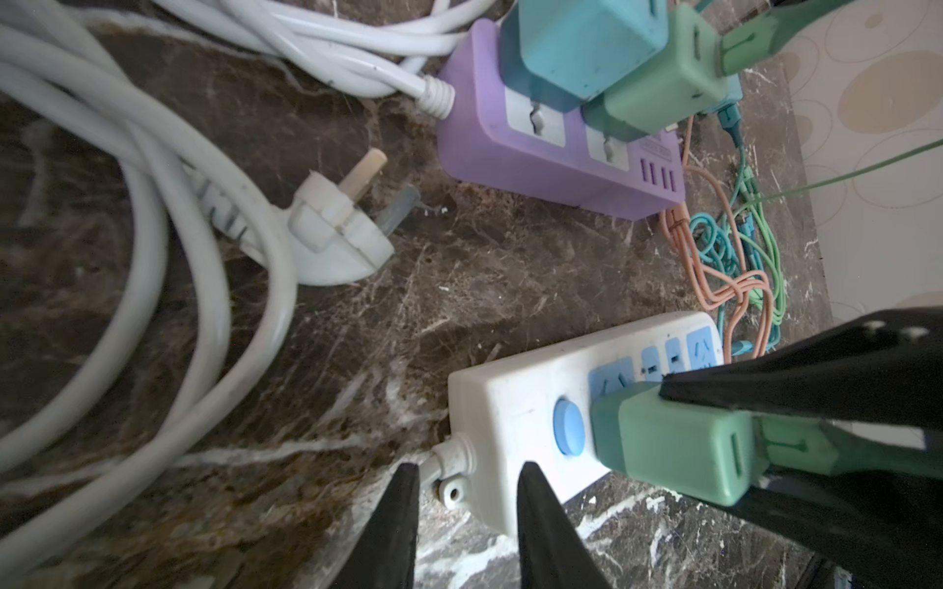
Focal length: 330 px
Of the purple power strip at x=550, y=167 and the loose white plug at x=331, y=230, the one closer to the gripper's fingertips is the loose white plug.
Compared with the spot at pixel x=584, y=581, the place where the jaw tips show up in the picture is higher.
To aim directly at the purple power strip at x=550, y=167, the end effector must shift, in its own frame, up.
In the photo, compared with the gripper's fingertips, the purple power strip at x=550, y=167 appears higher.
